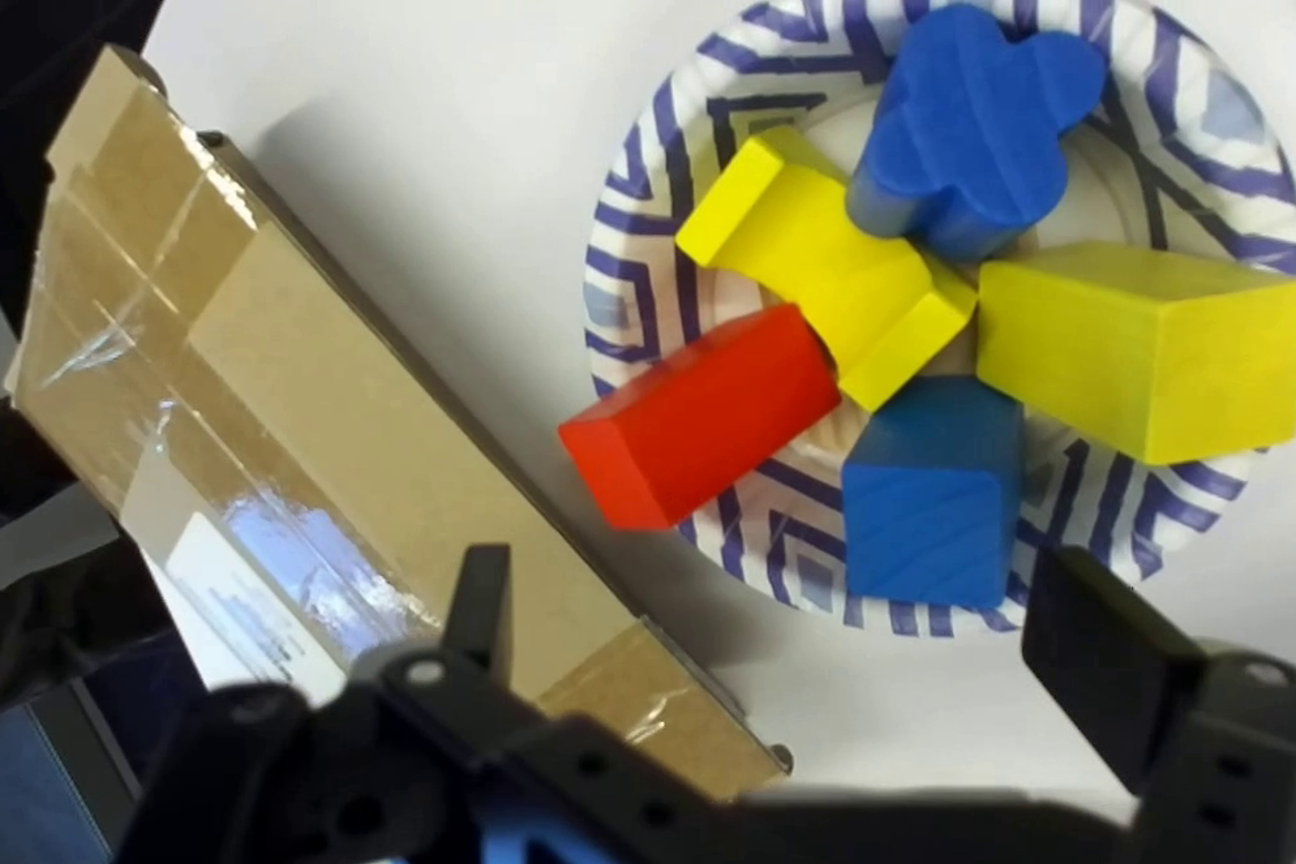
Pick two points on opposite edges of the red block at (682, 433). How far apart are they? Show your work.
Real size ≈ 6.4 cm
Edges: (591, 491), (821, 345)
Size in pixels = √((821 − 591)² + (491 − 345)²) = 272 px
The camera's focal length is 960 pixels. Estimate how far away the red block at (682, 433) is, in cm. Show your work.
Distance = focal length × real size / size in pixels = 960 × 6.4 / 272 = 22.6 cm
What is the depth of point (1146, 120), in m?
0.17
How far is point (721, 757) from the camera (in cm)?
24.6
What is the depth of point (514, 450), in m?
0.31
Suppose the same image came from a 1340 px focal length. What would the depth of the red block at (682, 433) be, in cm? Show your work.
Distance = focal length × real size / size in pixels = 1340 × 6.4 / 272 = 31.5 cm
